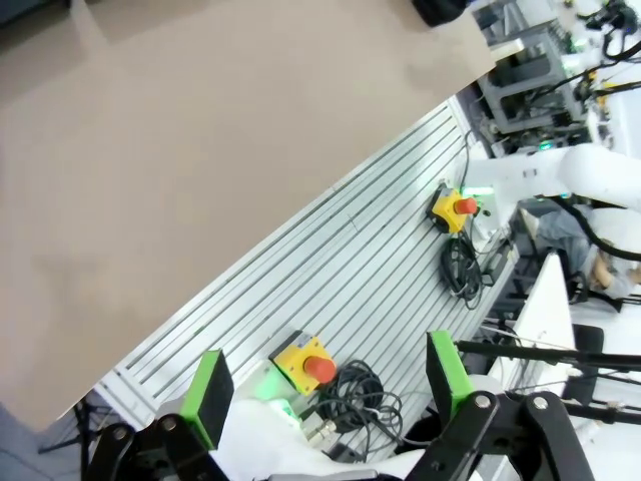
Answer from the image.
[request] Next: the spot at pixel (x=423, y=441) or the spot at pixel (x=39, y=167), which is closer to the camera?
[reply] the spot at pixel (x=39, y=167)
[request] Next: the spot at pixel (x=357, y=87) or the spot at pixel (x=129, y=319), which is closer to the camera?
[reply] the spot at pixel (x=129, y=319)
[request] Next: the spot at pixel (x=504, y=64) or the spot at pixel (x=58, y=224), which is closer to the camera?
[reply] the spot at pixel (x=58, y=224)
